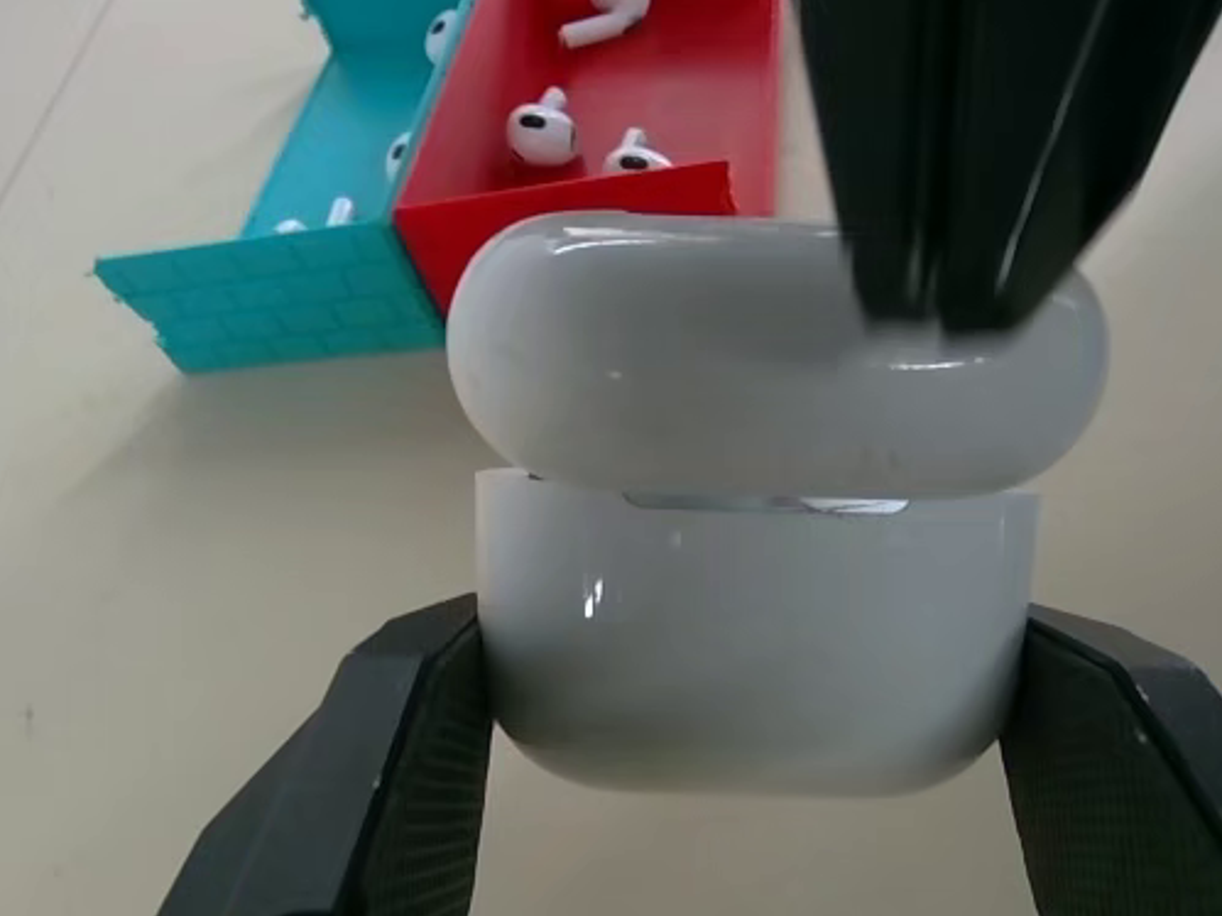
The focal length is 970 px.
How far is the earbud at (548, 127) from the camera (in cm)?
29.4
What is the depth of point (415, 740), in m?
0.069
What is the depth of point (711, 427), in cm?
7.5
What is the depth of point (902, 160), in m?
0.065
